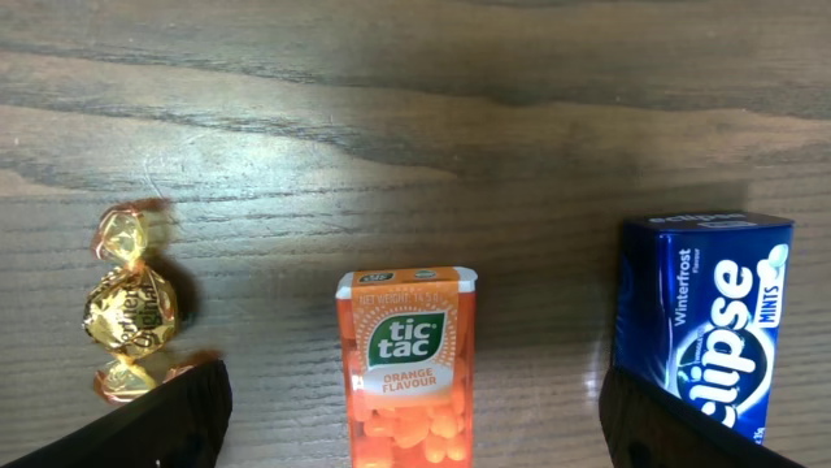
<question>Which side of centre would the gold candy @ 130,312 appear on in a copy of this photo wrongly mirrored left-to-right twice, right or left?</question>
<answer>left</answer>
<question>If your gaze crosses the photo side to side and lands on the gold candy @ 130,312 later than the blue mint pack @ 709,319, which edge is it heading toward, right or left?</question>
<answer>left</answer>
